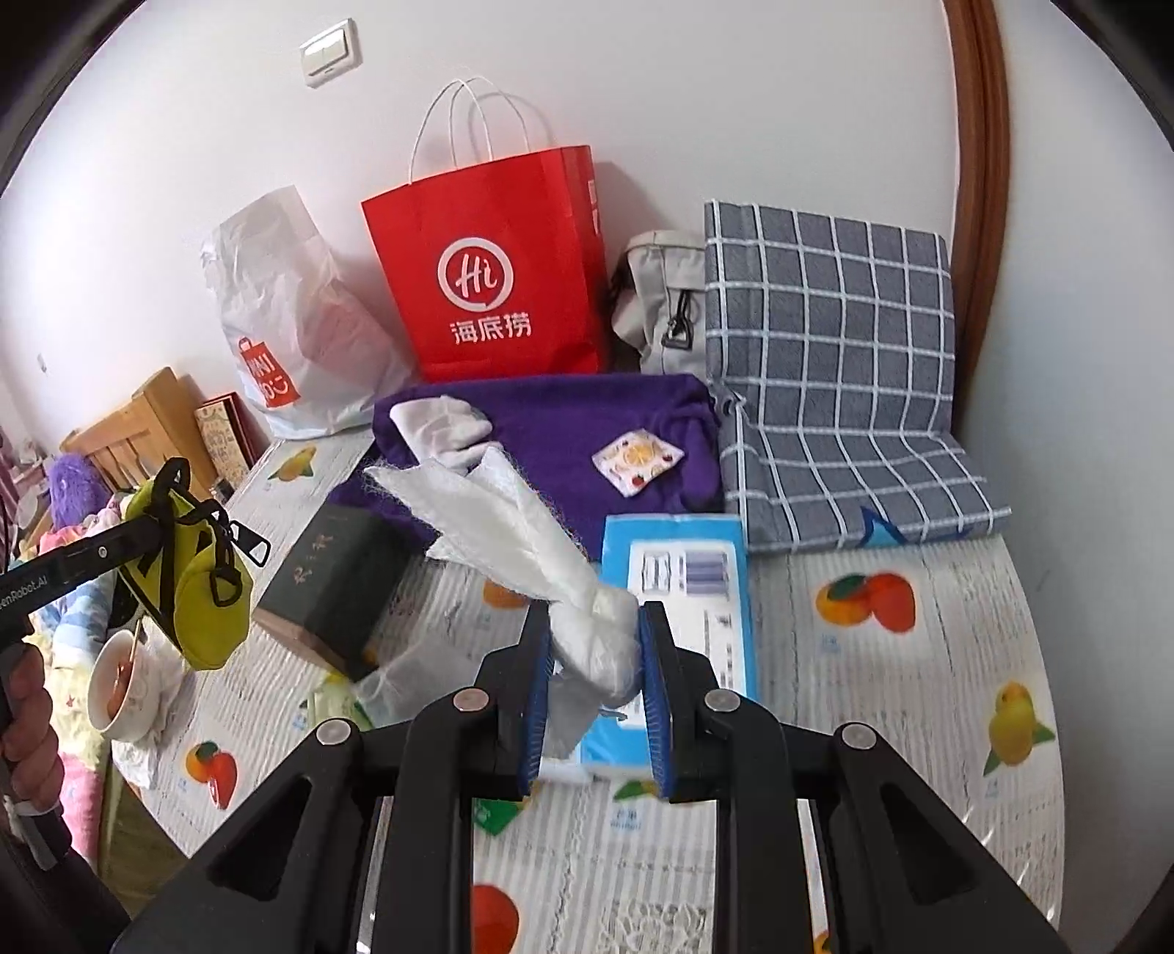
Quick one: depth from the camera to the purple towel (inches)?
around 18.2 in
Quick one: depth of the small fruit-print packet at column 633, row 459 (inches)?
around 15.5 in
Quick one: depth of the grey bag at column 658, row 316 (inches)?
around 17.6 in
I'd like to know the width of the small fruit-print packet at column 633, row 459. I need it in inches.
around 2.4 in
